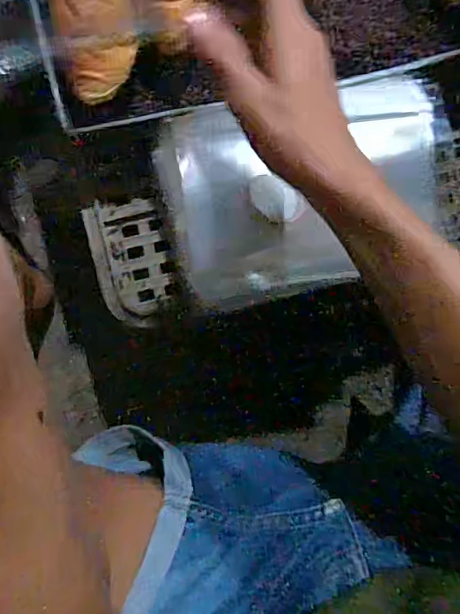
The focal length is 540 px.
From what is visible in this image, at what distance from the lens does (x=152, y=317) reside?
20.01 inches

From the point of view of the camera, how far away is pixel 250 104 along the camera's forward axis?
29.1 centimetres

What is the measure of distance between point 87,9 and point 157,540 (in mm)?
389

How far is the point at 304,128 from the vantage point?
298mm

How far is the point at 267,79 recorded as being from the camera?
29.2 centimetres

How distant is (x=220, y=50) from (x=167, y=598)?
0.349 metres

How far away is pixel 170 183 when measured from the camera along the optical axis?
1.483ft

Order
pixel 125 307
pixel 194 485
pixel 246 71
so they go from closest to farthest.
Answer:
pixel 246 71
pixel 194 485
pixel 125 307

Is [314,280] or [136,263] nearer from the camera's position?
[314,280]

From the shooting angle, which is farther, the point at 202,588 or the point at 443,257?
the point at 202,588

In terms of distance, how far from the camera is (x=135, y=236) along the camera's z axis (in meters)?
0.507

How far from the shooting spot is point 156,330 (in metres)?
0.506

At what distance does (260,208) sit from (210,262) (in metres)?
0.063

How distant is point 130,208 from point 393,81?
25.4cm

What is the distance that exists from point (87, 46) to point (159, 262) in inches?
7.68

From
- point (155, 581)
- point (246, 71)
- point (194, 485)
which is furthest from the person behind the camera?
point (194, 485)

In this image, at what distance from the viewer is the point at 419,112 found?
1.425 feet

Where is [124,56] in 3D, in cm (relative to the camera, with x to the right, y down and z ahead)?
(-8.2, -19.5, 41.2)

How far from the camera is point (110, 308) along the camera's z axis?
504 mm

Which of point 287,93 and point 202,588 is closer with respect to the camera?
point 287,93

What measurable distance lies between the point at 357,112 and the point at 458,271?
21.0cm

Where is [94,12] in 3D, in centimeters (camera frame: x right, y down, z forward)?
(-10.0, -21.8, 39.1)

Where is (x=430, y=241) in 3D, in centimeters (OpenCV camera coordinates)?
(10.9, -3.6, 29.6)
